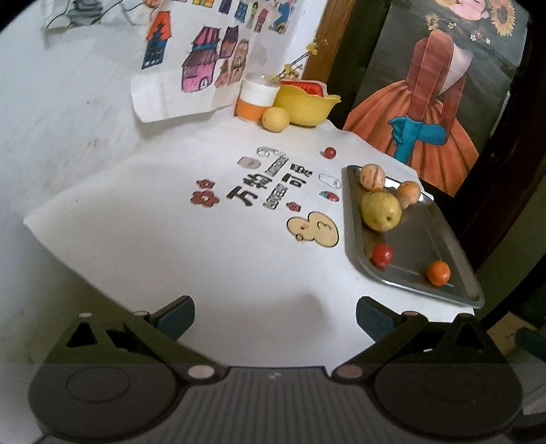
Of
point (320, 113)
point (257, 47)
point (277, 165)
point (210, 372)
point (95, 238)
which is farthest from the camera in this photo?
point (320, 113)

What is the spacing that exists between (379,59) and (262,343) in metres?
1.008

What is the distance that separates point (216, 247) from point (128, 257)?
0.078m

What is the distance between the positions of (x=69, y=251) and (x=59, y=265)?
15 mm

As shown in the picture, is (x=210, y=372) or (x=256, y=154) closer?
(x=210, y=372)

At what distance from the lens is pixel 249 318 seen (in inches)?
6.94

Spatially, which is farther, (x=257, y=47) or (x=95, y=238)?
(x=257, y=47)

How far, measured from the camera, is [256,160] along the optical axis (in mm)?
378

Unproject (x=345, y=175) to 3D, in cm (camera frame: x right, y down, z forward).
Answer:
(12.7, -11.2, 43.6)

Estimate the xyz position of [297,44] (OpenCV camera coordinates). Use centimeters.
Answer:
(6.8, -59.4, 61.2)

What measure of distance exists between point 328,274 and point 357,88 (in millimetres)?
883

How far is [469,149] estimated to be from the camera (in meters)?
0.791

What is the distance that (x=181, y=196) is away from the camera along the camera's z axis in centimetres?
25.8

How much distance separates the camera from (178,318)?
0.394ft

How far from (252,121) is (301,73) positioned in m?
0.317

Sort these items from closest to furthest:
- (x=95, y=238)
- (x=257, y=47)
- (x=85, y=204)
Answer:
(x=95, y=238), (x=85, y=204), (x=257, y=47)

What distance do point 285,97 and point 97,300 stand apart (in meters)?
0.562

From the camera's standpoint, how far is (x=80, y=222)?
0.183 metres

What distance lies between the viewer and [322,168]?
0.433 meters

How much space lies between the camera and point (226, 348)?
0.153 metres

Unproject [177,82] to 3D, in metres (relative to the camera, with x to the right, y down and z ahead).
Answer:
(-0.141, -0.223, 0.295)

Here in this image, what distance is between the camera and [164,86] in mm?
277

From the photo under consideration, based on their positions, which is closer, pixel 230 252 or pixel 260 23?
pixel 230 252
